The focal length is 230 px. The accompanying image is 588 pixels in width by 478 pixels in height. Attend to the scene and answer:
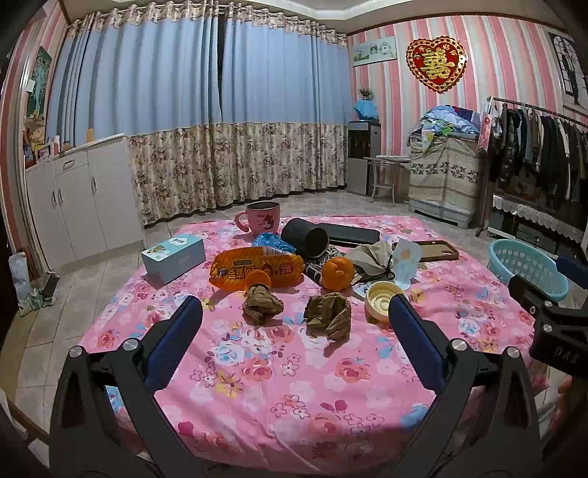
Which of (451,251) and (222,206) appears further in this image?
(222,206)

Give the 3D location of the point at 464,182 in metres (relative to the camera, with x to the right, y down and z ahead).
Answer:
(1.623, -0.485, 1.674)

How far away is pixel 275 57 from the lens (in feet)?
7.160

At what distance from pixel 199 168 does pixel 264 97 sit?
1.139 meters

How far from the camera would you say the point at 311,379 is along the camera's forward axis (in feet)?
0.616

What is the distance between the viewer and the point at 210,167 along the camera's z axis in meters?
2.231

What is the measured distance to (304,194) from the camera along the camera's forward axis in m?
3.053

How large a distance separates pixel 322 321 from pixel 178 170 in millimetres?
2319

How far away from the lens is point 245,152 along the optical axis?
95.60 inches

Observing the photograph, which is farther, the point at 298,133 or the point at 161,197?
the point at 298,133

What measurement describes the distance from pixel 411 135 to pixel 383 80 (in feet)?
3.759

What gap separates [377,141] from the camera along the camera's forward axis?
2778 mm

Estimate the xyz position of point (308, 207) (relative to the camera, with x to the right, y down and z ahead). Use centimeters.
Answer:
(15.9, -28.3, 246.5)

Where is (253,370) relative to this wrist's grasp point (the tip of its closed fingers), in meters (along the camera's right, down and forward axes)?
(-0.041, 0.104, 0.069)

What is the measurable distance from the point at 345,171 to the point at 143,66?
2995mm

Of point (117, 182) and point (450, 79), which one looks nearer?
point (117, 182)

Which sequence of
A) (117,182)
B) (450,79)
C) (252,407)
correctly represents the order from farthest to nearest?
(450,79)
(117,182)
(252,407)

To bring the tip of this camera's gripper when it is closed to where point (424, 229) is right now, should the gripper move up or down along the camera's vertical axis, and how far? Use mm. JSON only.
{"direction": "up", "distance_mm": 47}

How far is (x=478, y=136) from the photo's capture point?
1424 millimetres

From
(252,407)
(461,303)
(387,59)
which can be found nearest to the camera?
(252,407)

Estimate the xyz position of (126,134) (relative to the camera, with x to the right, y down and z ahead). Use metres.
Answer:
(-1.601, -0.951, 1.589)

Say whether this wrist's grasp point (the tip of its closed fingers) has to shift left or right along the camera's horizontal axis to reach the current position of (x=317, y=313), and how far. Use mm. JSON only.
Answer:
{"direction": "right", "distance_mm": 29}

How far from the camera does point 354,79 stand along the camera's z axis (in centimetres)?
280.6

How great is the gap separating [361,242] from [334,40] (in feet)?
11.824

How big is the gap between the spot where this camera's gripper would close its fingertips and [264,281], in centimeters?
19.8

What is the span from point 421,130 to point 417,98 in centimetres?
70.3

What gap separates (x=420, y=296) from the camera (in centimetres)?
29.0
